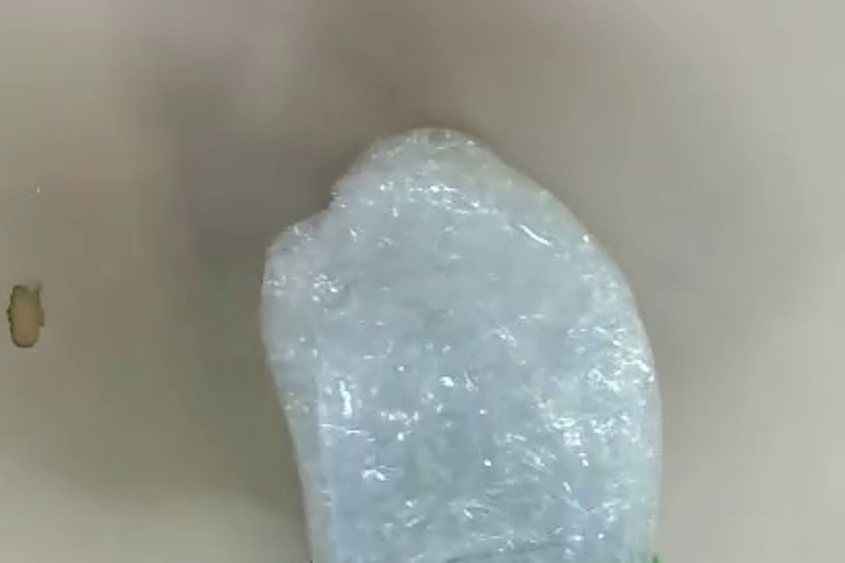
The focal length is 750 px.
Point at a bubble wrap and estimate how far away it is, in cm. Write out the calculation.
Position in the image: (460, 357)
Edges: (308, 517), (657, 445)
Size in the image = √((657 - 308)² + (517 - 445)²) = 356 px
Physical size ≈ 5.6 cm
Distance = focal length × physical size / size in the image = 750 × 5.6 / 356 = 11.8 cm
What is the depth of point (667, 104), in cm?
16.0
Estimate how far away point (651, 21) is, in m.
0.152
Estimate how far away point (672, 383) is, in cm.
18.9
